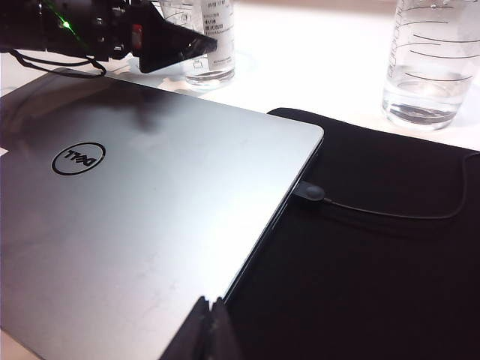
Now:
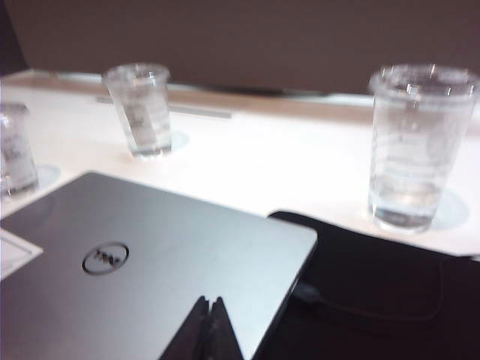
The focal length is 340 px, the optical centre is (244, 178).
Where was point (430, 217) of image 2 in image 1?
[452, 113]
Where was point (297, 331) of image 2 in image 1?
[298, 232]
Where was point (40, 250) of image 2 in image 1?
[5, 151]
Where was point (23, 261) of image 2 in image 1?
out of view
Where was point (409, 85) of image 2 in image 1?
out of view
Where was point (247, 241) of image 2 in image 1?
[241, 139]
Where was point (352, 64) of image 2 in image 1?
out of view
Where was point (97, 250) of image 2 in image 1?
[70, 149]
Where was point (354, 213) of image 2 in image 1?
[365, 111]
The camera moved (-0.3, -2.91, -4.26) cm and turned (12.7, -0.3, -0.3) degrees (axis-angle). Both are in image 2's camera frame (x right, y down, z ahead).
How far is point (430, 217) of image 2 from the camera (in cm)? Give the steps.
Same point in image 1: (452, 113)
Lens distortion: small
With the camera's turn undone = (452, 113) rotated by (-12.7, 0.3, 0.3) degrees = (451, 190)
Disparity in y = 190 - 217 = -27 px
Pixels from centre = 190 - 178 = 12 px
Depth = (focal length · move down - pixels from centre · move ahead) / disparity = (340 · (-2.91) - 12 · (-4.26)) / (-27) = (-989.4 - (-51.12)) / (-27) = -938.28 / (-27) = 34.8 cm
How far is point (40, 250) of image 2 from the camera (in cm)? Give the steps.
Same point in image 1: (5, 151)
Lens distortion: small
With the camera's turn undone = (5, 151) rotated by (-12.7, 0.3, 0.3) degrees = (6, 225)
Disparity in x = 6 - 40 = -34 px
Pixels from centre = 6 - 244 = -238 px
Depth = (focal length · move right - pixels from centre · move ahead) / disparity = (340 · (-0.3) - (-238) · (-4.26)) / (-34) = (-102 - 1013.88) / (-34) = -1115.88 / (-34) = 32.8 cm
